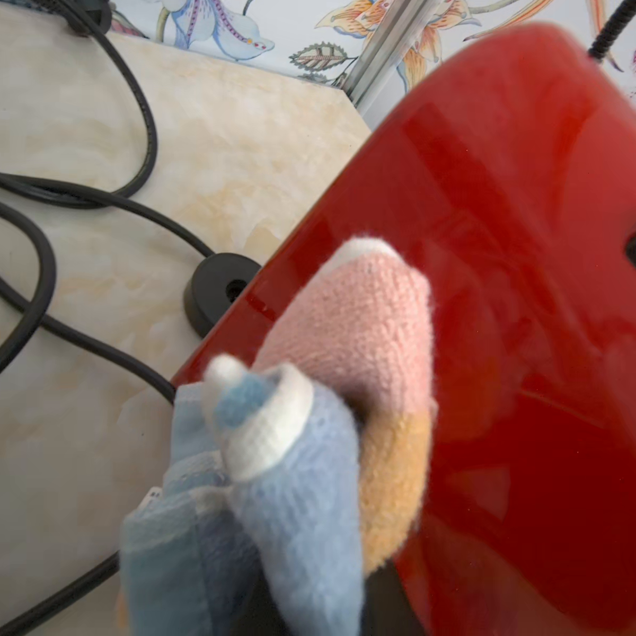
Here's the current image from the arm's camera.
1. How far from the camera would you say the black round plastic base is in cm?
22.4 centimeters.
